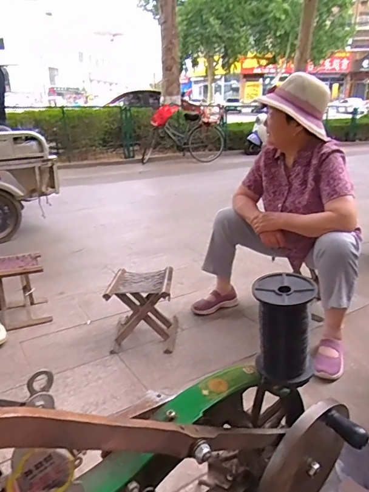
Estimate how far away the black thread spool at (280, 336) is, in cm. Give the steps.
Edge pixels: (283, 272), (283, 385)
Physical size: about 11.1 cm
Apparent size = 385 - 272 = 113 px
Focal length: about 380 px
Depth = focal length * physical size / apparent size = 380 * 11.1 / 113 = 37.3 cm
